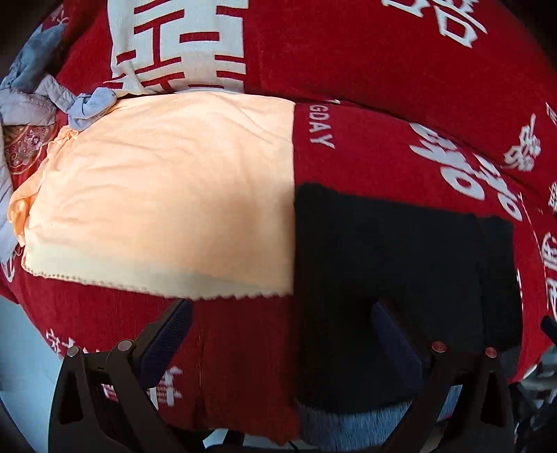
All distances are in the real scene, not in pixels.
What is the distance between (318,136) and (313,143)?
21 millimetres

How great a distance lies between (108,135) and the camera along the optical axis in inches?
10.06

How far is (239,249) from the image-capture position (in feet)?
0.687

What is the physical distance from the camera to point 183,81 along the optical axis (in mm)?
313

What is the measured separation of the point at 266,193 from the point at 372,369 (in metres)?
0.198

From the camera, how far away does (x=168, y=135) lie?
0.867 feet

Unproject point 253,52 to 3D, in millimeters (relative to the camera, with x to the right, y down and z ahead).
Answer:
(-45, -321, 270)

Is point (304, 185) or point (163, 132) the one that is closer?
point (304, 185)

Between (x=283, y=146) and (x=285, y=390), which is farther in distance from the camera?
(x=283, y=146)

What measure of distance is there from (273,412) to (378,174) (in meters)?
0.298

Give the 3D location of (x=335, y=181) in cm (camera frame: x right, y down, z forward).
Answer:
(6.6, -6.6, 24.4)

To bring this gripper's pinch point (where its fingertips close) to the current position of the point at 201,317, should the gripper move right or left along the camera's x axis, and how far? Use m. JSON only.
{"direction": "left", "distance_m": 0.075}

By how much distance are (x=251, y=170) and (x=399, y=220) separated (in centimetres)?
17.6

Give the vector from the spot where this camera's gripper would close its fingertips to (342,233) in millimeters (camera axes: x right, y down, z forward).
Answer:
(44, -38, 17)

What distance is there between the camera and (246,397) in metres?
0.160

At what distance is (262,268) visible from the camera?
0.201 m

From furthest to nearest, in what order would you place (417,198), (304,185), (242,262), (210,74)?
(210,74) > (417,198) > (242,262) > (304,185)

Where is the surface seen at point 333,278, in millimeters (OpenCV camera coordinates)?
(35, 27, 137)

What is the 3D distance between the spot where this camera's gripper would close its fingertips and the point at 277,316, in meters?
0.063

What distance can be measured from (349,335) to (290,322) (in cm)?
6.8

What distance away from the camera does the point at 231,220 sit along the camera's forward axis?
0.727 feet

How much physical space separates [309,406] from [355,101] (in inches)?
17.63

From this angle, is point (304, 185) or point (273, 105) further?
point (273, 105)

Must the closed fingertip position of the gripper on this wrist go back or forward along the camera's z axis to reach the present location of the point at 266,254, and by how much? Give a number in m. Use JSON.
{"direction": "forward", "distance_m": 0.076}

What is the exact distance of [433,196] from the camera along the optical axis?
9.55 inches

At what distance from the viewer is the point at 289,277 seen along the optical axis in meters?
0.195

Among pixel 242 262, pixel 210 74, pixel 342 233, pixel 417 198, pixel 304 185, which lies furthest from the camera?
pixel 210 74
